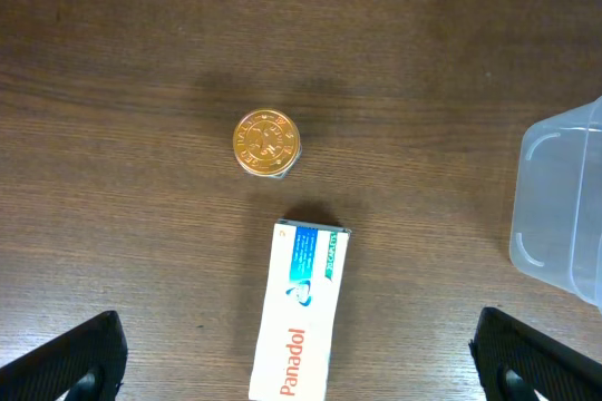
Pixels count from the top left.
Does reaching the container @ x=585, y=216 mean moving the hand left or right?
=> right
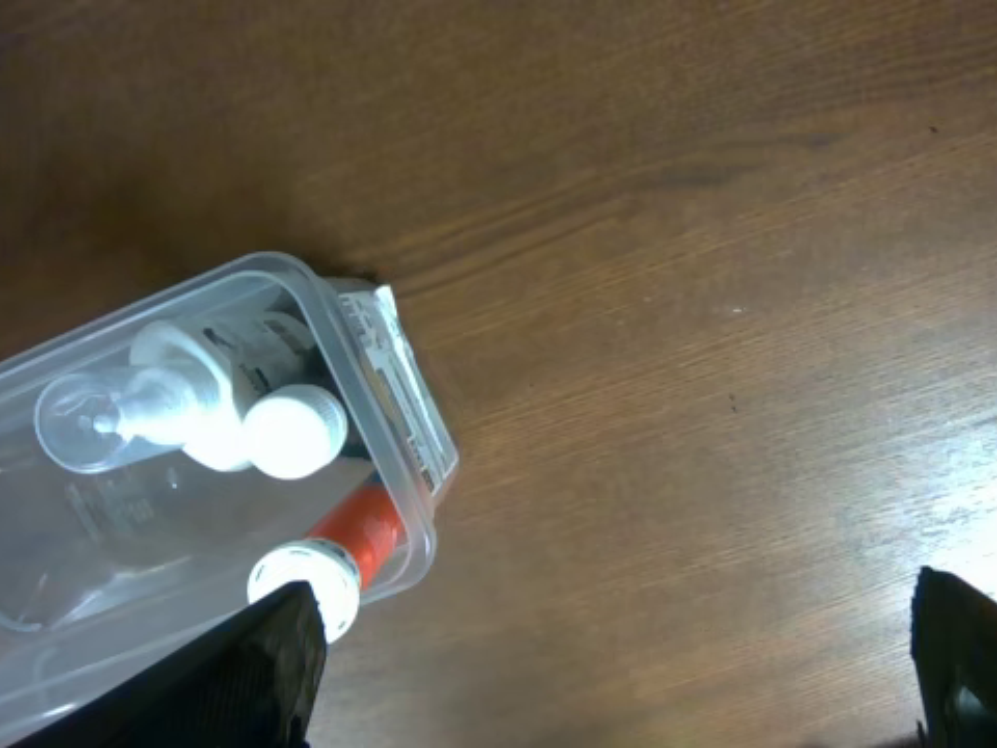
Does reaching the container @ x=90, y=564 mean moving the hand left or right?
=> left
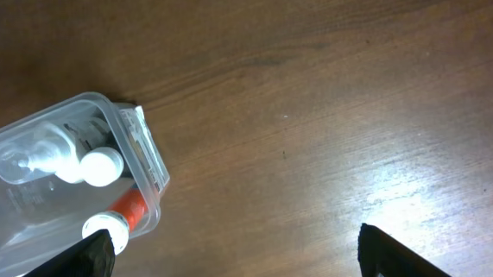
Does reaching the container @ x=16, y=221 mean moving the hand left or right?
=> left
